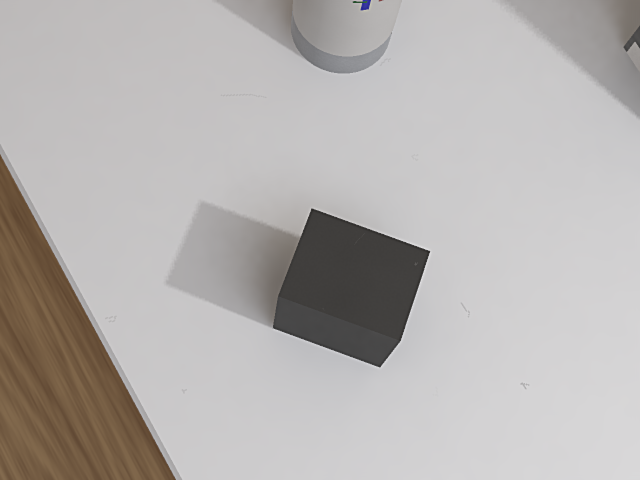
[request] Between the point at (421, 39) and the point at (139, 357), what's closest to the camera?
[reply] the point at (139, 357)
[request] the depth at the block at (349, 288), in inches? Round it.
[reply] ~13 inches
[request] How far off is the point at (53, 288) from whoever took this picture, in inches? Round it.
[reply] ~39 inches
